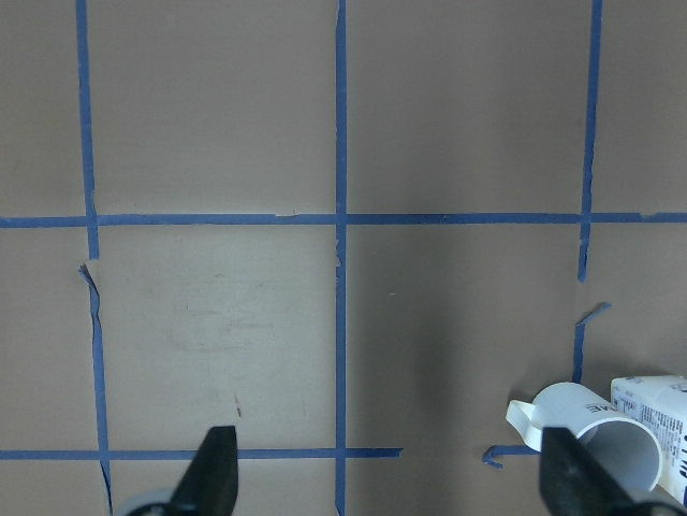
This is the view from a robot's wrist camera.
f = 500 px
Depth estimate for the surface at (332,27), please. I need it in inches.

The camera is 18.0 in from the surface at (332,27).

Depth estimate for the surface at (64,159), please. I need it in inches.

The camera is 18.3 in from the surface at (64,159).

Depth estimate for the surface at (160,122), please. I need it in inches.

The camera is 18.3 in from the surface at (160,122).

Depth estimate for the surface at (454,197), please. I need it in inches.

The camera is 18.8 in from the surface at (454,197).

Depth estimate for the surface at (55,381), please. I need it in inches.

The camera is 19.3 in from the surface at (55,381).

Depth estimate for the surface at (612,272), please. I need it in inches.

The camera is 19.3 in from the surface at (612,272).

